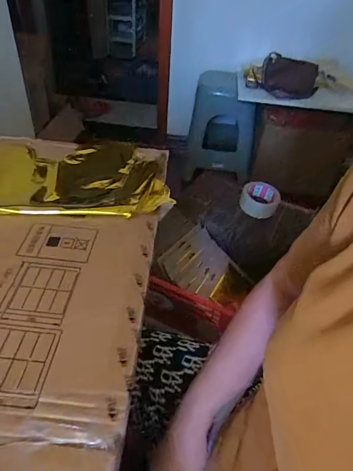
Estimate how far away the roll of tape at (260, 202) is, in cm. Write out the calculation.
Edge pixels: (239, 200), (280, 200)
Real size ≈ 11.1 cm
Size in pixels = 280 − 239 = 41 px
Focal length ≈ 360 px
Depth = focal length × real size ÷ size in pixels = 360 × 11.1 ÷ 41 = 97.5 cm
